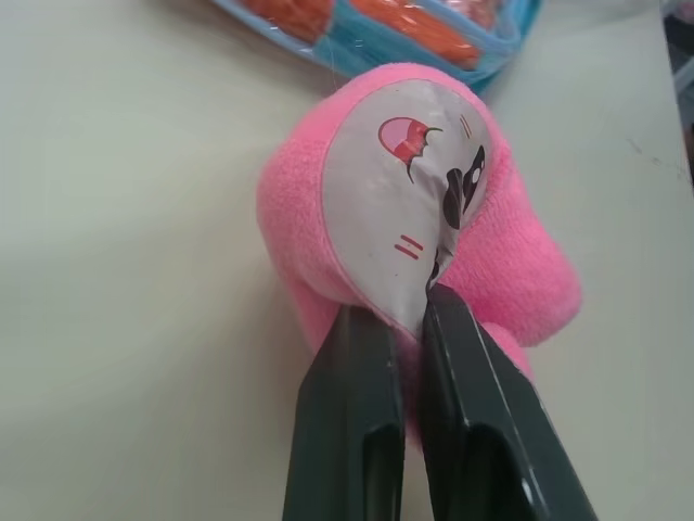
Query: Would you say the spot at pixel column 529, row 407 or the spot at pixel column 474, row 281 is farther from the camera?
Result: The spot at pixel column 474, row 281, I'd say.
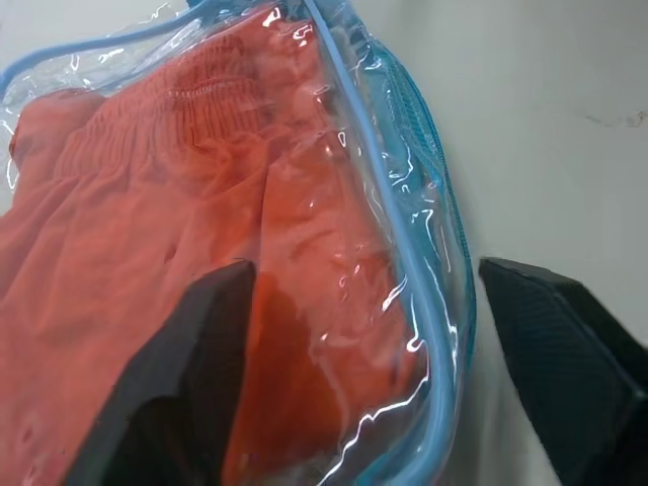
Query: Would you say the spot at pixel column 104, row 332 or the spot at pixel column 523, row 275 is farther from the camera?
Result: The spot at pixel column 104, row 332, I'd say.
